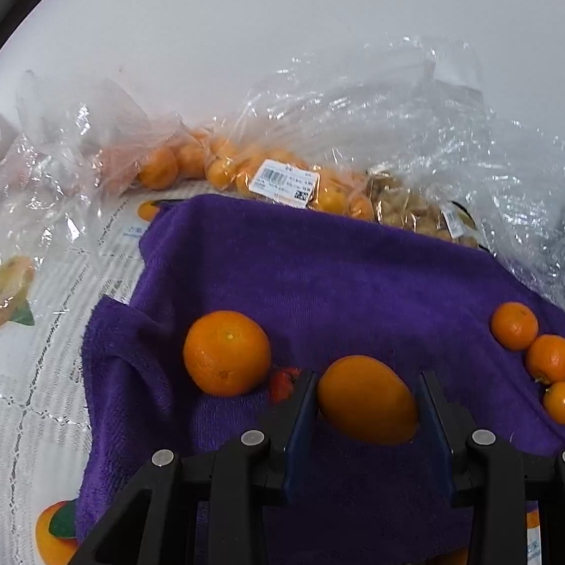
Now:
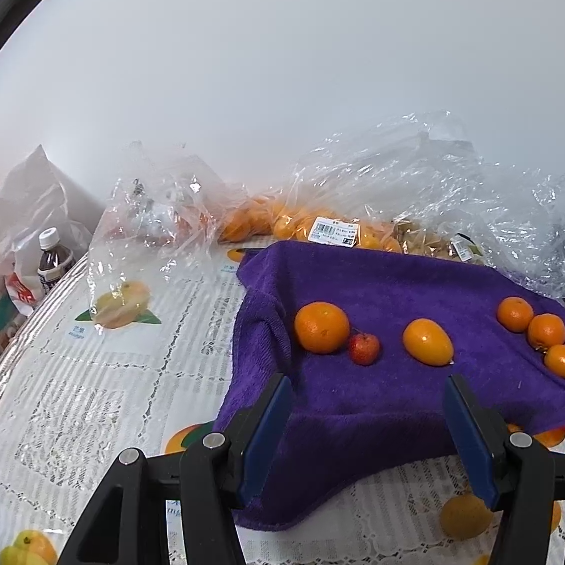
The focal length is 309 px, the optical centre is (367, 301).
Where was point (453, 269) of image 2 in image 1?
[440, 251]
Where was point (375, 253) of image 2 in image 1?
[334, 219]
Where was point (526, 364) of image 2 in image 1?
[521, 402]
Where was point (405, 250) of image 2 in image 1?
[378, 214]
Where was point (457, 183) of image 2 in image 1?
[460, 137]
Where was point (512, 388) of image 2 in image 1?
hidden
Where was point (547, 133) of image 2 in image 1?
out of view
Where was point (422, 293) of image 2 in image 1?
[395, 281]
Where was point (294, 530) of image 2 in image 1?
out of view
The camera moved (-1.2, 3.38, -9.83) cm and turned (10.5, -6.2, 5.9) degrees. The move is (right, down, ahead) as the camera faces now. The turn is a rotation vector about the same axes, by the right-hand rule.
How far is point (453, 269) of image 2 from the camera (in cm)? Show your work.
Match in image 1: (440, 251)
Lens distortion: small
Without the rotation = (440, 251) rotated by (-10.5, 6.2, -5.9) degrees = (472, 298)
Parallax in y = 298 - 269 = 29 px
Pixels from centre = 298 - 301 = -3 px
Depth = (focal length * move down - pixels from centre * move ahead) / parallax = (309 * 3.38 - (-3) * (-9.83)) / 29 = (1044.42 - 29.49) / 29 = 1014.93 / 29 = 35.0 cm
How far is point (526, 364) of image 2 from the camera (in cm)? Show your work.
Match in image 1: (521, 402)
Lens distortion: too large to triangulate
Depth: about 26.7 cm
